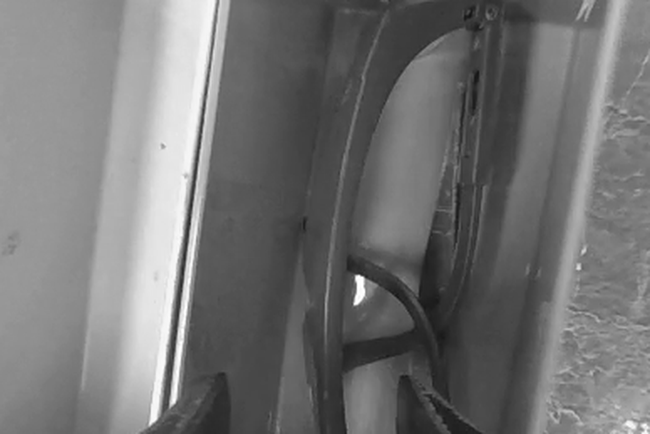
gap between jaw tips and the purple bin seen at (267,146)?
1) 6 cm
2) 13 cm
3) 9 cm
1) 6 cm
